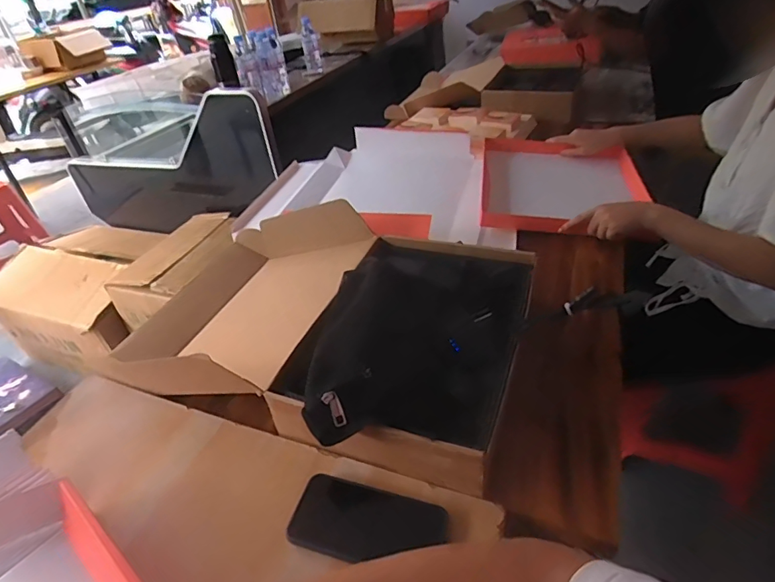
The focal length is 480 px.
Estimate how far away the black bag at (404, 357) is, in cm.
61.2
